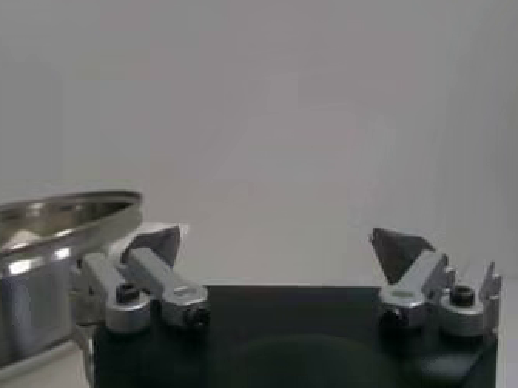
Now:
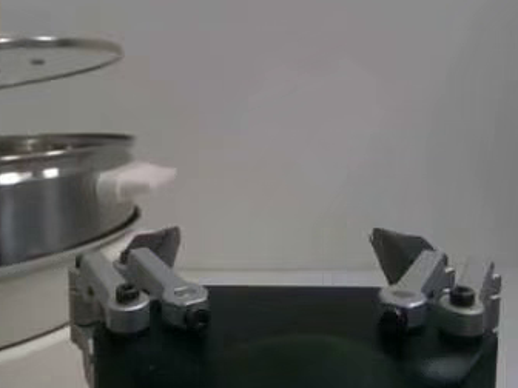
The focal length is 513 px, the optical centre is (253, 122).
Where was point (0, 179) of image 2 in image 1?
[11, 269]
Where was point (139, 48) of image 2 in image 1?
[136, 94]
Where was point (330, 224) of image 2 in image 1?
[349, 249]
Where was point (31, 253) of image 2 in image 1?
[50, 339]
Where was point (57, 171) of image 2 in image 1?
[68, 251]
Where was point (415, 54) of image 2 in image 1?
[414, 69]
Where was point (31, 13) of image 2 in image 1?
[25, 70]
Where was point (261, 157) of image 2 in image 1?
[271, 190]
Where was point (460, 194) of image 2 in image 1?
[477, 205]
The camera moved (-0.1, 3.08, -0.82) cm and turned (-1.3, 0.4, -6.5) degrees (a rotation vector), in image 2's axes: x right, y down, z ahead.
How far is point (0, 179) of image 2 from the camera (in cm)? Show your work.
Same point in image 1: (11, 269)
Lens distortion: small
Corrected for the turn = (11, 269) rotated by (1.3, -0.4, 6.5) degrees = (-6, 229)
Parallax in y = 229 - 179 = 50 px
Pixels from centre = 229 - 122 = 107 px
Depth = (focal length * move down - pixels from centre * move ahead) / parallax = (513 * 3.08 - 107 * (-0.82)) / 50 = (1580.04 - (-87.74)) / 50 = 1667.78 / 50 = 33.4 cm
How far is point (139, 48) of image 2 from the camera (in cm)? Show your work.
Same point in image 1: (136, 94)
Lens distortion: small
Corrected for the turn = (136, 94) rotated by (1.3, -0.4, 6.5) degrees = (137, 69)
Parallax in y = 69 - 48 = 21 px
Pixels from centre = 69 - 122 = -53 px
Depth = (focal length * move down - pixels from centre * move ahead) / parallax = (513 * 3.08 - (-53) * (-0.82)) / 21 = (1580.04 - 43.46) / 21 = 1536.58 / 21 = 73.2 cm
